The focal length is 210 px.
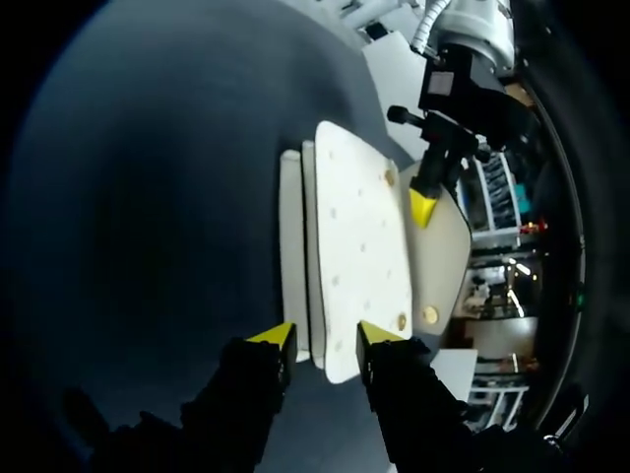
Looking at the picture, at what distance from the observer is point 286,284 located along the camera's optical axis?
163 millimetres

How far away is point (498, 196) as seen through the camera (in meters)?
1.737

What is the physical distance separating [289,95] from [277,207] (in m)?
0.145

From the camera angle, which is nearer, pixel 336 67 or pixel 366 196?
pixel 366 196

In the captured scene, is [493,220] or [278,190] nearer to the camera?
[278,190]

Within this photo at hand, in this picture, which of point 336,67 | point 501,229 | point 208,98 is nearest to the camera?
point 208,98

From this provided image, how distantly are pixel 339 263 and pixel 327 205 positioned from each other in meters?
0.041

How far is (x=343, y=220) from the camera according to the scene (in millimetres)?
152

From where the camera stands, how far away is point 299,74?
21.3 cm

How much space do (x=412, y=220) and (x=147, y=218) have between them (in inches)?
9.61

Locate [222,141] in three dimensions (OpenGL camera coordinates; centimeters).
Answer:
(-8.2, 8.3, -13.9)

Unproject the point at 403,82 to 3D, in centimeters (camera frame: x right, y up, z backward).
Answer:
(17.7, 36.8, -34.3)

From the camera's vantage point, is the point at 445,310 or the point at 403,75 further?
the point at 403,75

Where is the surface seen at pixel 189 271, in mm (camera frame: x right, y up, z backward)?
(-89, -18, -116)

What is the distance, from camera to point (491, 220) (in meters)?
1.793

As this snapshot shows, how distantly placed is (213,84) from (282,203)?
0.137 m

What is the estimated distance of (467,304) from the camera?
3129 mm

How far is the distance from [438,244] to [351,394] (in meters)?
0.215

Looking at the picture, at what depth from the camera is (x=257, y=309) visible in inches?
5.91

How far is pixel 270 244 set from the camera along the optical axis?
16.6 centimetres

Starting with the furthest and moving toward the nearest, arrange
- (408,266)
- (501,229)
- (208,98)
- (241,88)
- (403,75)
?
1. (501,229)
2. (403,75)
3. (408,266)
4. (241,88)
5. (208,98)

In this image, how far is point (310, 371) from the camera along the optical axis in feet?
0.588

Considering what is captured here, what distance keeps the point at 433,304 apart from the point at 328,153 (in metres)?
0.176
